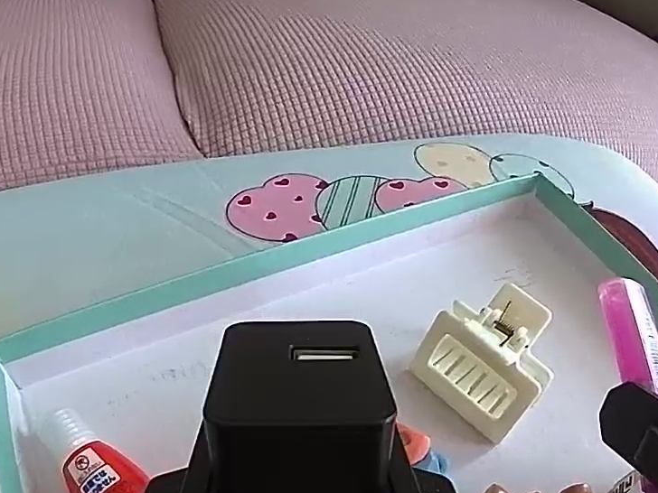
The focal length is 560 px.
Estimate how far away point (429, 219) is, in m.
0.266
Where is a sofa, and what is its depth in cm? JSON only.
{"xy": [203, 26], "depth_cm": 54.4}
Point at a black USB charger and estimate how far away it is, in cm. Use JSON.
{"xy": [299, 441], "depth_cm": 8.4}
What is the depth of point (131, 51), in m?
0.489
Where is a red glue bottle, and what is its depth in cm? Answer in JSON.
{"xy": [96, 474], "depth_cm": 16.8}
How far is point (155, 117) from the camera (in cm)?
41.4
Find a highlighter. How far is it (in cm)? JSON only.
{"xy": [639, 344], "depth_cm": 13.8}
